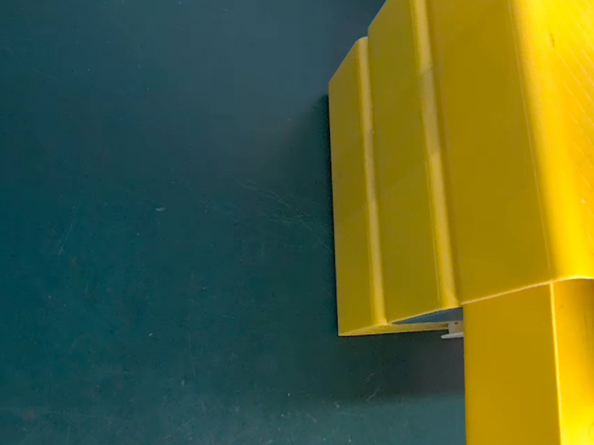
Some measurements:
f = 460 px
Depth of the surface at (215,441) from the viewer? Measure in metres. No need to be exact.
Approximately 0.31 metres.
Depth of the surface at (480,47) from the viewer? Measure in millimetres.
Estimated at 199 millimetres.
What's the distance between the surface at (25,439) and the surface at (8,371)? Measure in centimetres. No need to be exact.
About 3 centimetres.
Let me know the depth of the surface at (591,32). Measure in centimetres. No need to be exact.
It's about 19 centimetres away.
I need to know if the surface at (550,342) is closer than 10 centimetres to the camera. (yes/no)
No.
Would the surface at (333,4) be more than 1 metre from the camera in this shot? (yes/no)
No.
